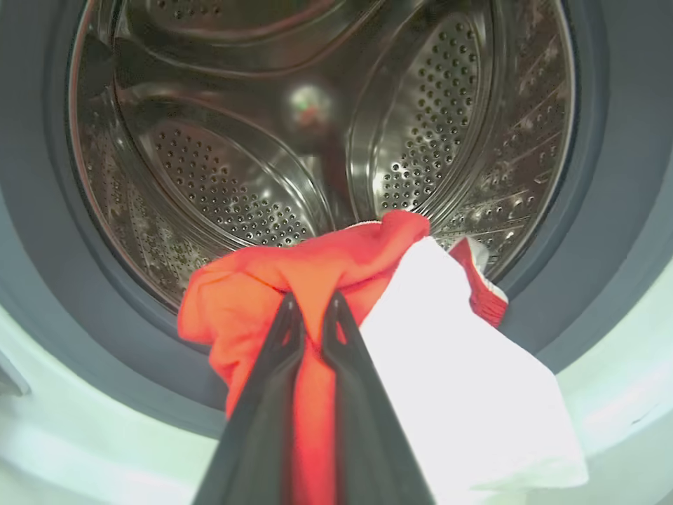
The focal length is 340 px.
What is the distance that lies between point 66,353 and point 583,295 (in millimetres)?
277

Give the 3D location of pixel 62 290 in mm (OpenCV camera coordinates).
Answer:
(-144, 20, 167)

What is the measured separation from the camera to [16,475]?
0.196m

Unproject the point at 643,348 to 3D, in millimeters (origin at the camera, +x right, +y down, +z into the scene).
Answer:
(189, 59, 210)

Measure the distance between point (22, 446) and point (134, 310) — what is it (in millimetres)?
112

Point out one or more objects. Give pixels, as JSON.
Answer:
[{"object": "clothes", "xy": [460, 378]}]

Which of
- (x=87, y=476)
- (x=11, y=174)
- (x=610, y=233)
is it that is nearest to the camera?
(x=11, y=174)

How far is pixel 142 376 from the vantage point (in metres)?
0.192

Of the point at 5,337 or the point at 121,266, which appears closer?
the point at 5,337

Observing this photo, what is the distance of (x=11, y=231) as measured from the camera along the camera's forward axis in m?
0.141

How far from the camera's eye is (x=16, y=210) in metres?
0.144

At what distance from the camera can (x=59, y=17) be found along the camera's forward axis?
0.490 feet

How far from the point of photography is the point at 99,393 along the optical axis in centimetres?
18.8

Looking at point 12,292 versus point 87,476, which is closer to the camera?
point 12,292

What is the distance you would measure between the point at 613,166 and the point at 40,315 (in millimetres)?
281

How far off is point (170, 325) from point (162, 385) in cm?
5.2

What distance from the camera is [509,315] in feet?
0.714

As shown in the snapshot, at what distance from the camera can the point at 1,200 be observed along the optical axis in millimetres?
135
